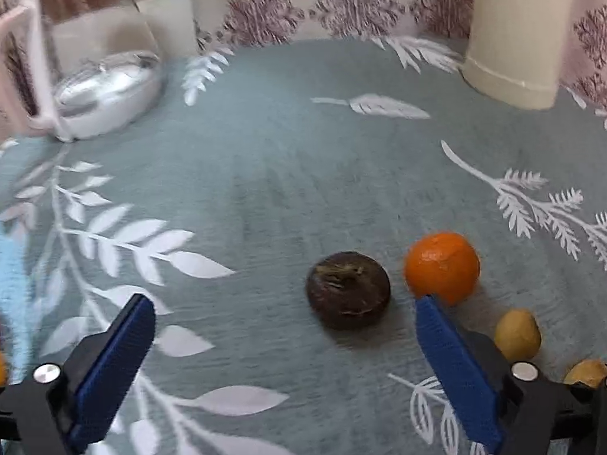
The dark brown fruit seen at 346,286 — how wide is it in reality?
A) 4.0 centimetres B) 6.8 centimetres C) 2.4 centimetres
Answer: A
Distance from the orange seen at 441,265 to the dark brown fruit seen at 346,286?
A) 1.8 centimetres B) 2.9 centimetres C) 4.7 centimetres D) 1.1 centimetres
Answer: C
